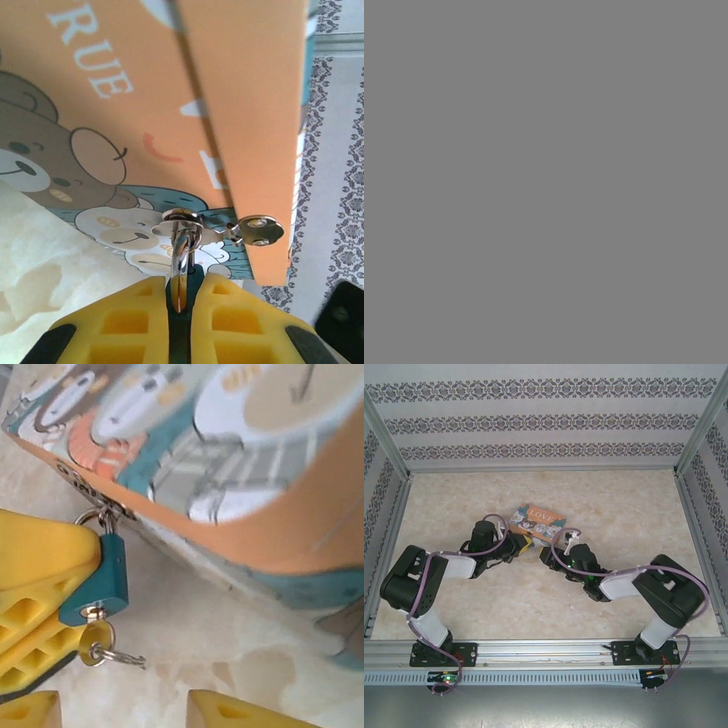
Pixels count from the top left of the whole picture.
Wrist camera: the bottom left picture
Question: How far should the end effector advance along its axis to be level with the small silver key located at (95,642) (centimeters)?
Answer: 4.1

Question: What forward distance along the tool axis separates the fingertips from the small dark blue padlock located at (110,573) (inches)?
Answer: 2.0

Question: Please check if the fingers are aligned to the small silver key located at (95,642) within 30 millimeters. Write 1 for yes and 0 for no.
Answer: 1

